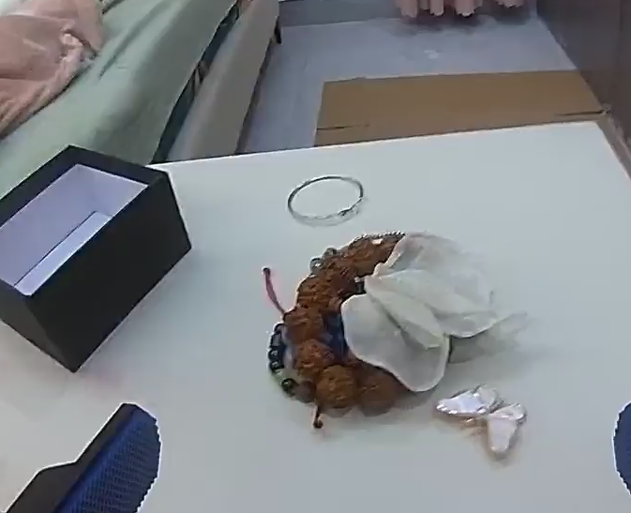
Prompt: I need to know if the spot at pixel [504, 231] is closer than 40 cm to the camera. Reply YES or NO.
Response: YES

Prompt: quick q: the spot at pixel [374, 472] under 20 cm from the cam? Reply YES or NO.
Response: NO

Prompt: Give me the depth of the spot at pixel [598, 36]. [cm]
Response: 118.9 cm

Prompt: Is the spot at pixel [497, 139] farther from the camera than the spot at pixel [217, 457], or is it the other way around?
Response: The spot at pixel [497, 139]

Prompt: what depth is the spot at pixel [289, 458] at
[cm]
Response: 25.5 cm

Prompt: How far does the camera sit from the spot at pixel [615, 334], in cm?
Response: 26.6 cm

Prompt: Measure the spot at pixel [615, 334] to the spot at pixel [598, 36], straight line. [cm]
Response: 120.2 cm

Prompt: Could you work out the distance between the spot at pixel [504, 231] and the spot at pixel [289, 458], in cm?
Response: 18.8 cm

